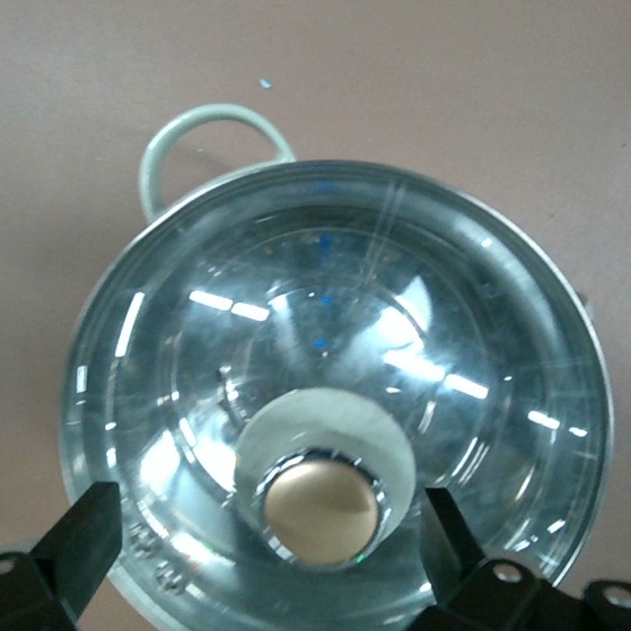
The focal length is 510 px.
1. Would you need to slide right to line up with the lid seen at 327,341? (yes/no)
Yes
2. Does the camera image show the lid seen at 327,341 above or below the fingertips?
Above
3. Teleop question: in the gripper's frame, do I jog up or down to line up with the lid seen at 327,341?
Up
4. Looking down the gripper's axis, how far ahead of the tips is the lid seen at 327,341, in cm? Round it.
16 cm
